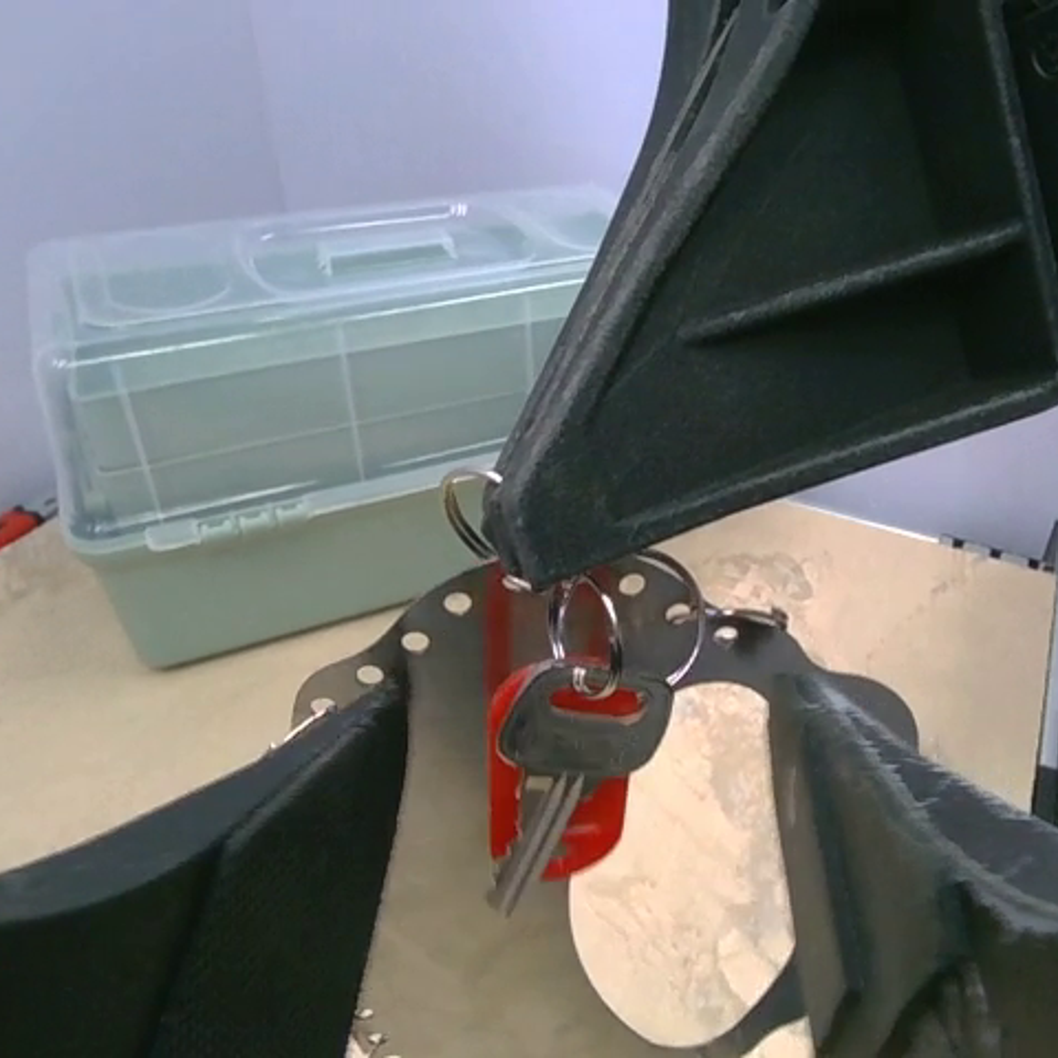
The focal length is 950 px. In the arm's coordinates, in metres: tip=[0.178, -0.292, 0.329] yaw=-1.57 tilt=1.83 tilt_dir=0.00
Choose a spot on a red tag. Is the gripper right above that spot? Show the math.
Red tag: at (594, 827)
Spot straight below the gripper: (600, 692)
Gap right in the image ≈ 0.000 m
Gap up in the image ≈ -0.012 m
Image right, in the arm's axes = (cos(yaw), sin(yaw)) = (cos(-1.57), sin(-1.57)) = (0.001, -1.000)
Image up, in the arm's axes = (-sin(yaw), cos(yaw)) = (1.000, 0.001)
Move = gap right × image right + gap up × image up = 0.000 × (0.001, -1.000) + (-0.012) × (1.000, 0.001) = (-0.012, 0.000) m
Target = tip + move = (0.178, -0.292) + (-0.012, 0.000) = (0.166, -0.292) m
Distance to move = √((-0.012)² + 0.000²) = 0.012 m
Lined up (within 0.02 m)? 0.012 < 0.02, so yes
